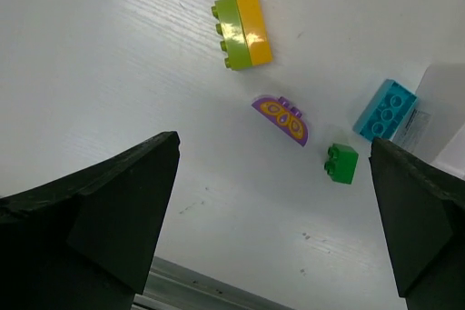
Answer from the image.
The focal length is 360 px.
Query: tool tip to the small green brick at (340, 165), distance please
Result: 20.8 cm.
